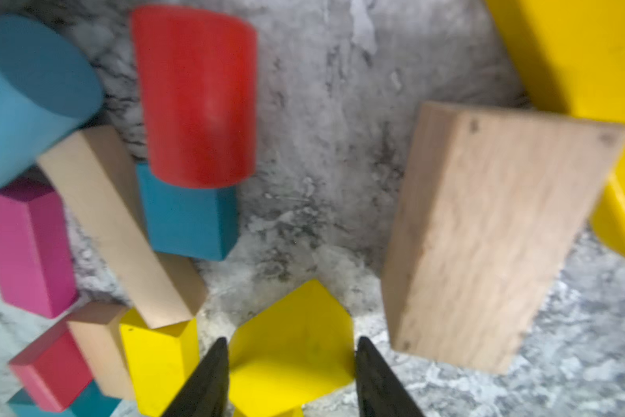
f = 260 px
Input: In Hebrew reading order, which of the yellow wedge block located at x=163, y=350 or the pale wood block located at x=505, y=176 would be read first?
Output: The pale wood block
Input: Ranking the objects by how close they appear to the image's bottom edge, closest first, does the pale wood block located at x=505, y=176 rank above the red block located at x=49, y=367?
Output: No
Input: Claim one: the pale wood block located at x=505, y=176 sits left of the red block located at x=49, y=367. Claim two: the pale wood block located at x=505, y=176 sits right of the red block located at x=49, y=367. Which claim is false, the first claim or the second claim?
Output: The first claim
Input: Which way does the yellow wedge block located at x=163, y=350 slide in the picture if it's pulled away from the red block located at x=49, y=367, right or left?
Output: Right
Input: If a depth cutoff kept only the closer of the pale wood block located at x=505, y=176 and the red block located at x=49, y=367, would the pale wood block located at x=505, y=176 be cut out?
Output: No
